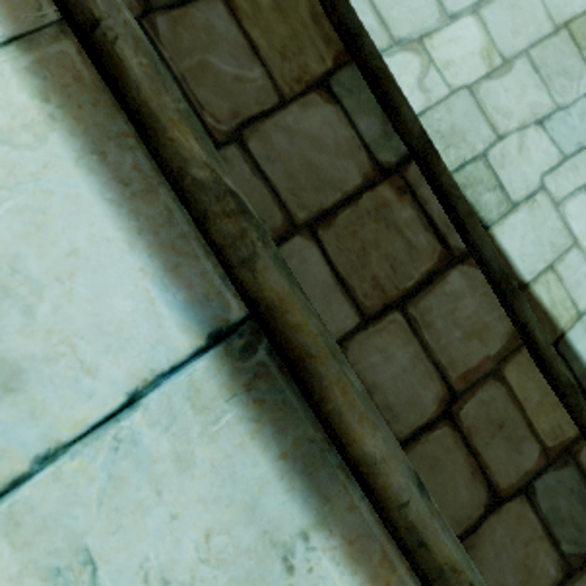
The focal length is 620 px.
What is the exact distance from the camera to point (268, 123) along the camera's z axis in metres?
1.99

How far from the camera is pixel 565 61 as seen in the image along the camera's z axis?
3131 mm

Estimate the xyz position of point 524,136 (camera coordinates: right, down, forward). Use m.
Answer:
(1.22, -0.82, 3.05)

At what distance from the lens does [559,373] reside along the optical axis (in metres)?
2.21

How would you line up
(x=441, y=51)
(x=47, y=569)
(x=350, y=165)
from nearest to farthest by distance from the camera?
(x=47, y=569), (x=350, y=165), (x=441, y=51)

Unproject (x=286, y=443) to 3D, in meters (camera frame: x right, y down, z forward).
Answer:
(0.00, 0.21, 0.94)

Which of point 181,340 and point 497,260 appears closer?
point 181,340

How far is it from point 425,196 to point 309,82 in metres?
0.56

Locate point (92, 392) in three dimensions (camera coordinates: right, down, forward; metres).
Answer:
(-0.26, 0.13, 0.88)

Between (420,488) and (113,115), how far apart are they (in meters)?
0.71

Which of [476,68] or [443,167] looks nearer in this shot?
[443,167]

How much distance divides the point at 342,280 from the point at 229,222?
3.85 ft

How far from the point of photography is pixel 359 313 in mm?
2051

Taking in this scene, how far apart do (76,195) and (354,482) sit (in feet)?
1.89

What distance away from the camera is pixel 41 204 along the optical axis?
2.86 ft

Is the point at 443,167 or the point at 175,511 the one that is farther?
the point at 443,167

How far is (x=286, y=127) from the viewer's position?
2015 millimetres

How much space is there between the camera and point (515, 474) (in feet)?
7.11

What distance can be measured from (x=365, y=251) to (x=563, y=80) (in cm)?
192

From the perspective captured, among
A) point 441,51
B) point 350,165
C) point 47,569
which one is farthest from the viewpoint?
point 441,51

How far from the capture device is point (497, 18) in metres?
3.03

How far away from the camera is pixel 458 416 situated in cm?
214

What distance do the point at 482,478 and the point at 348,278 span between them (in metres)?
0.84
